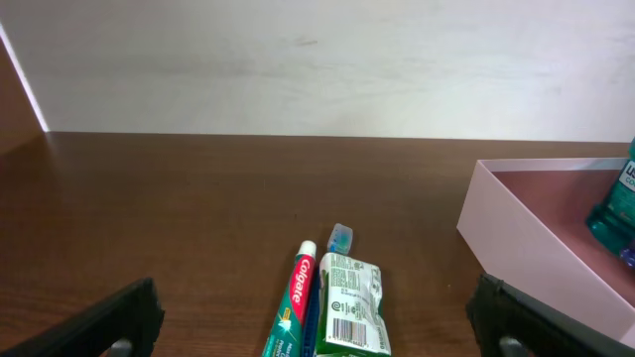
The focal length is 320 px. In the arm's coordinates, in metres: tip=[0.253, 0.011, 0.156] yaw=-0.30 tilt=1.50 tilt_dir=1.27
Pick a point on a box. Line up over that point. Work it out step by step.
Box: at (532, 197)
Going straight down, the gripper lands: below the image
Offset right in the image ≈ 0.249 m
Offset up in the image ≈ 0.242 m
Image right, in the arm's axes = (cos(yaw), sin(yaw)) = (cos(-0.30), sin(-0.30)) = (0.955, -0.296)
Image up, in the arm's axes = (-sin(yaw), cos(yaw)) = (0.296, 0.955)
Move = offset right × image right + offset up × image up = 0.249 × (0.955, -0.296) + 0.242 × (0.296, 0.955) = (0.309, 0.157) m
Goal = tip + move = (0.253, 0.011) + (0.309, 0.157) = (0.562, 0.168) m
Length of the move = √(0.309² + 0.157²) = 0.347 m
Lined up before moving (within 0.02 m)? 0.347 ≥ 0.02, so no
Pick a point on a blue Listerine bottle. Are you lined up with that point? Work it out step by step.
Blue Listerine bottle: at (611, 218)
Going straight down, the gripper lands: below the image
Offset right in the image ≈ 0.324 m
Offset up in the image ≈ 0.215 m
Image right, in the arm's axes = (cos(yaw), sin(yaw)) = (cos(-0.30), sin(-0.30)) = (0.955, -0.296)
Image up, in the arm's axes = (-sin(yaw), cos(yaw)) = (0.296, 0.955)
Move = offset right × image right + offset up × image up = 0.324 × (0.955, -0.296) + 0.215 × (0.296, 0.955) = (0.373, 0.109) m
Goal = tip + move = (0.253, 0.011) + (0.373, 0.109) = (0.626, 0.120) m
Length of the move = √(0.373² + 0.109²) = 0.389 m
Lined up (within 0.02 m)? 0.389 ≥ 0.02, so no
